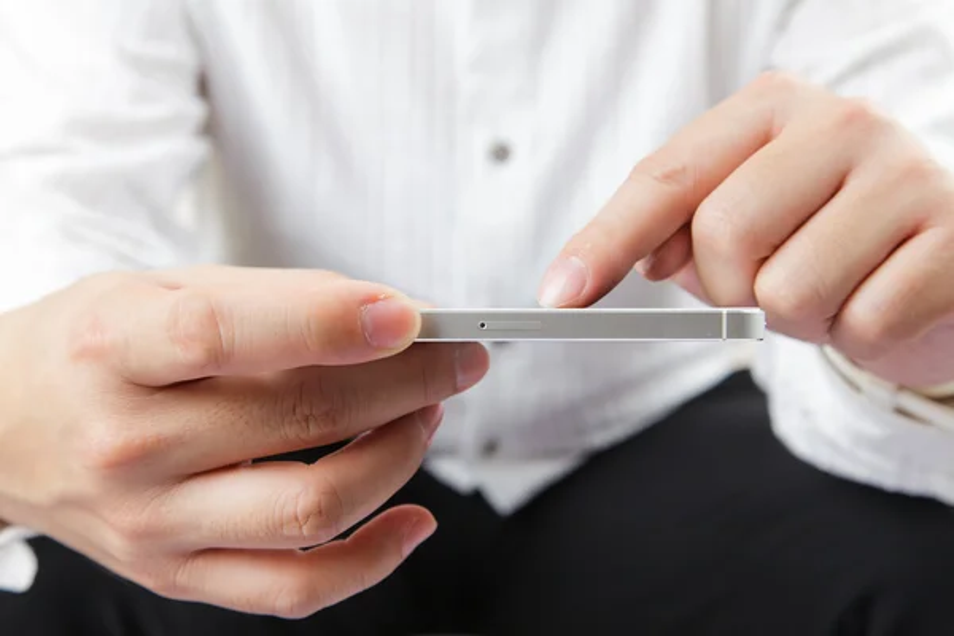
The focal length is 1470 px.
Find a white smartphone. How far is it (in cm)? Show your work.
Pixel: (589, 325)
Edge pixels: (423, 325), (763, 321)
Size in the image = sqrt((763 - 423)^2 + (325 - 321)^2) = 340 px
Actual size ≈ 8.2 cm
Depth = focal length * actual size / size in the image = 1470 * 8.2 / 340 = 35.5 cm
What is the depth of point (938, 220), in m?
0.406
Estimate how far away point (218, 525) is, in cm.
39.1
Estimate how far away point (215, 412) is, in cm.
38.4
